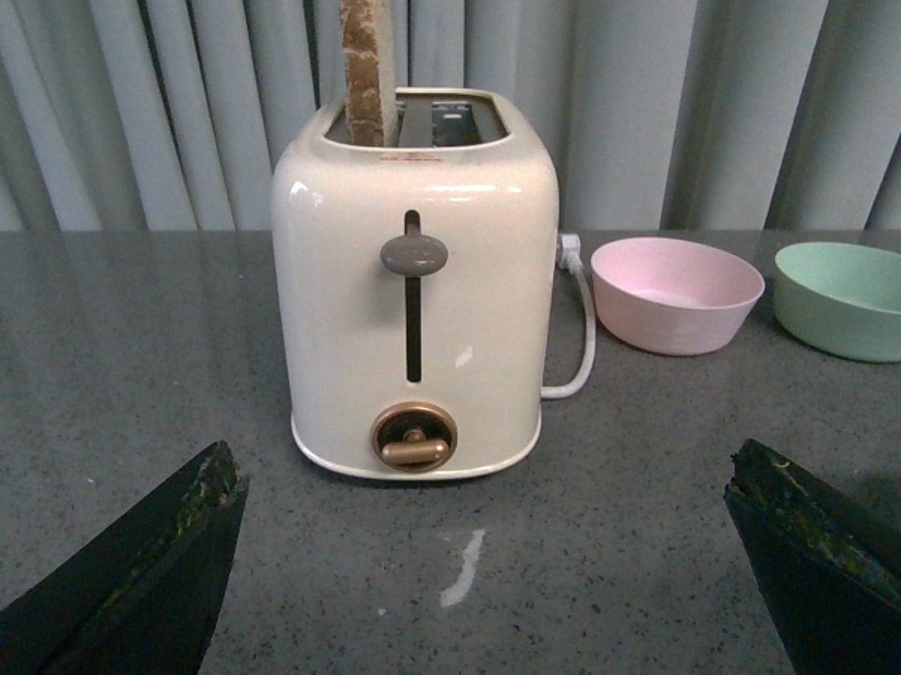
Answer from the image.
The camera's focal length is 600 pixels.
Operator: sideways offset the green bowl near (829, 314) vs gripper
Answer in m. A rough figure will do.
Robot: Right 0.26 metres
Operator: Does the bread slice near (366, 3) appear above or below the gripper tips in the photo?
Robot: Above
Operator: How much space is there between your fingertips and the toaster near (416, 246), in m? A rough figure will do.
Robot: 0.12 metres
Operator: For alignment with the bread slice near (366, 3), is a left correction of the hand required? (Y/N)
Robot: Y
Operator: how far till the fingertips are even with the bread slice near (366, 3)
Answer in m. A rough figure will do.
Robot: 0.24 metres
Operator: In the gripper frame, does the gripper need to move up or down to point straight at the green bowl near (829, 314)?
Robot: Down
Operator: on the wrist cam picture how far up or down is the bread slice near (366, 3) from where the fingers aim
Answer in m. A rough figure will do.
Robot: Up 0.06 metres
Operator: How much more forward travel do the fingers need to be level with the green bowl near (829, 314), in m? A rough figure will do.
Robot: 0.27 metres
